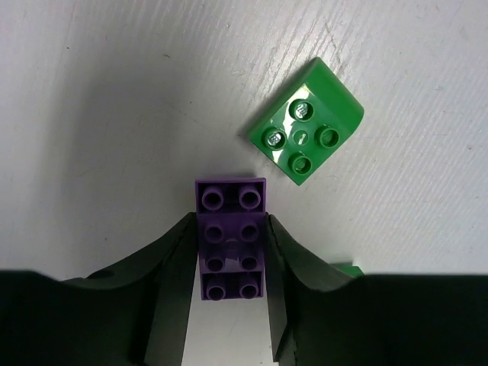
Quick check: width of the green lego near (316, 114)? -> 4.3 centimetres
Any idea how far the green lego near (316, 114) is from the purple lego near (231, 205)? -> 5.4 centimetres
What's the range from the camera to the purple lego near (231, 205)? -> 13.8 centimetres
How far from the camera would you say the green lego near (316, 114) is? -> 12.3 centimetres
